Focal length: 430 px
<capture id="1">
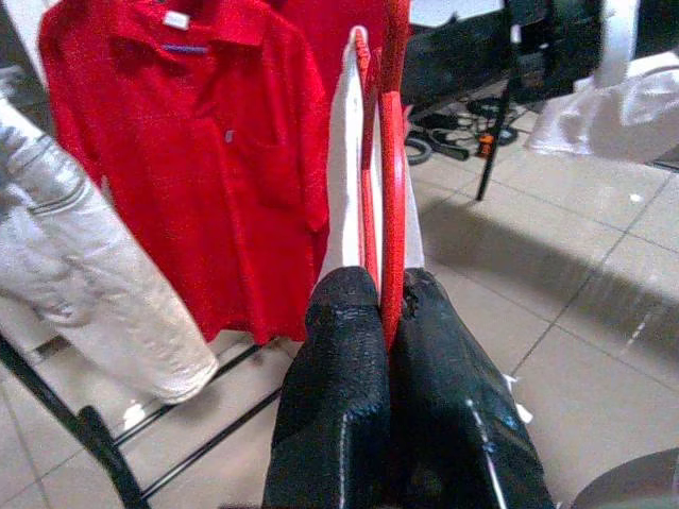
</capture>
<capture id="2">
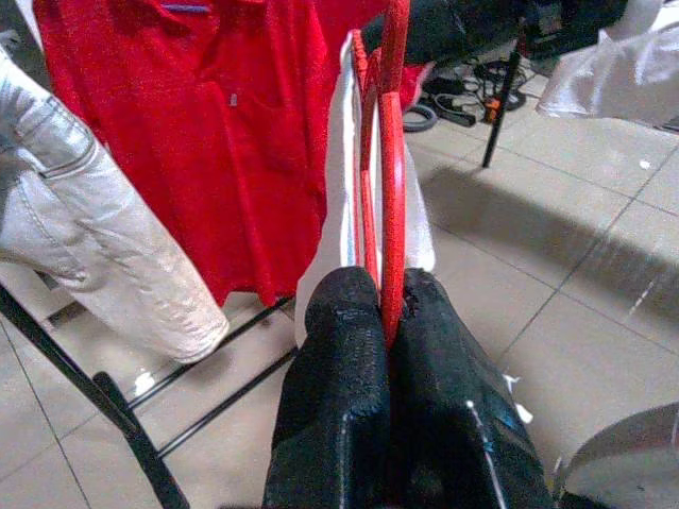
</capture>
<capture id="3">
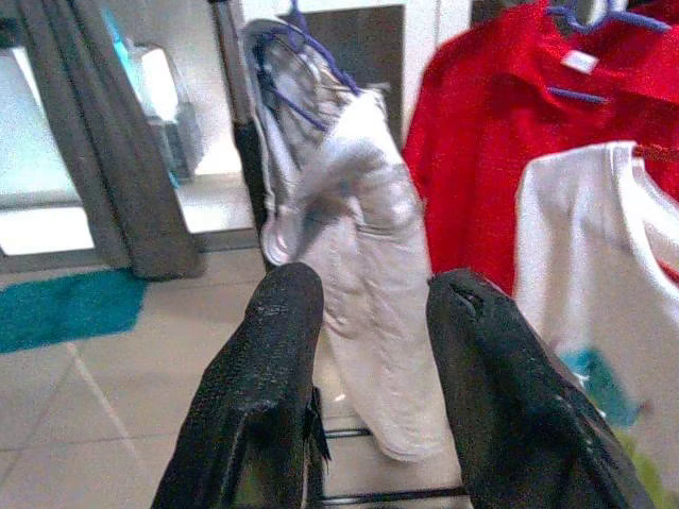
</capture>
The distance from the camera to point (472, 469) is 7.4 centimetres.
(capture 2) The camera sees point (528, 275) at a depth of 116.7 centimetres.
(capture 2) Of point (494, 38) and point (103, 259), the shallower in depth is point (494, 38).
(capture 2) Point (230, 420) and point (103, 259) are 55.2 centimetres apart.
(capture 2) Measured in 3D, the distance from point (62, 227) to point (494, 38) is 45.3 centimetres.
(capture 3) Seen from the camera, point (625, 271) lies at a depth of 33.4 centimetres.
